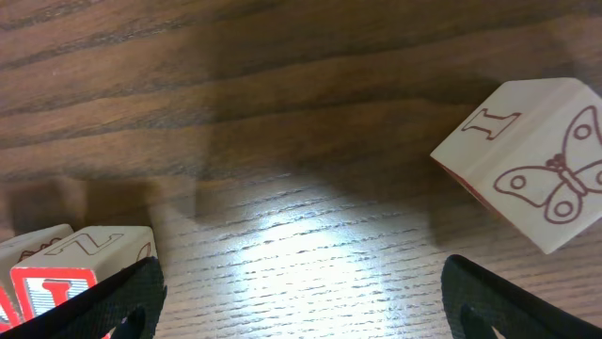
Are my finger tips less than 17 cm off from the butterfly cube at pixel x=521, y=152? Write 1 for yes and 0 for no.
1

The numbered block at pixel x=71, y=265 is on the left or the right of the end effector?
Left, as far as I can tell.

